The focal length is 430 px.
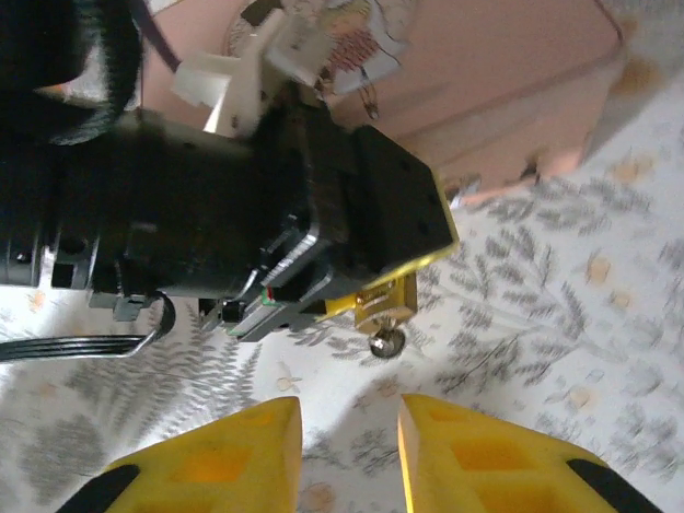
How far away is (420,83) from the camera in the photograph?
7.90 inches

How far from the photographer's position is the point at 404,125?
0.195 metres

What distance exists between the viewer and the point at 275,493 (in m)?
0.067

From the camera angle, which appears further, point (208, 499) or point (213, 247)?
point (213, 247)

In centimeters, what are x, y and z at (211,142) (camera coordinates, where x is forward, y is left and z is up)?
(13.1, 4.0, 3.5)

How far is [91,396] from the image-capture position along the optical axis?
0.300 meters

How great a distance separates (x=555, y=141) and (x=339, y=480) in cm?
21.1

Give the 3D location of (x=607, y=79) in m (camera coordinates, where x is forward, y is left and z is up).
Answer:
(0.176, -0.111, 0.074)

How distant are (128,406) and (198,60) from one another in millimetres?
229

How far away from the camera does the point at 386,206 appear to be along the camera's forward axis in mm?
148

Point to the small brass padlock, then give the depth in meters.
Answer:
(391, 301), 0.170 meters

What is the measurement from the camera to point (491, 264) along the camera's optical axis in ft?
0.809

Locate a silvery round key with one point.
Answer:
(386, 344)

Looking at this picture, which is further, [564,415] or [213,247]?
[564,415]

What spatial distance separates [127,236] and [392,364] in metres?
0.171

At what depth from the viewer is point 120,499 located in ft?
0.186

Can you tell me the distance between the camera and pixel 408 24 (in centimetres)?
21.6

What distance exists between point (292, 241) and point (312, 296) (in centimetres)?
2.8

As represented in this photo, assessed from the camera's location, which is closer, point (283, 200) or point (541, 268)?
point (283, 200)
